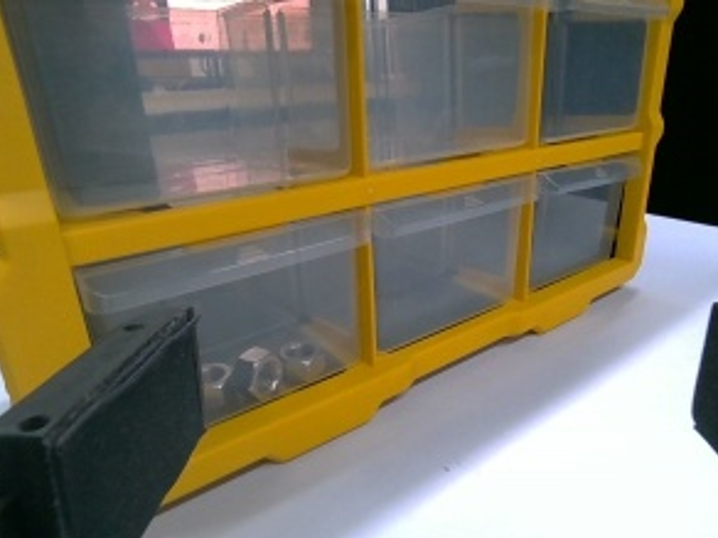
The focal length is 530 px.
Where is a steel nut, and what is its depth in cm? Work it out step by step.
Position in the image: (256, 367)
Endpoints: (245, 390), (274, 354)
Size in pixels = √((274 - 245)² + (390 - 354)²) = 46 px
True size ≈ 2.0 cm
Distance from the camera = focal length × true size / size in pixels = 530 × 2.0 / 46 = 23.0 cm
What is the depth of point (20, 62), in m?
0.150
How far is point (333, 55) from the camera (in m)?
0.214
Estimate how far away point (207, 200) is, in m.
0.195
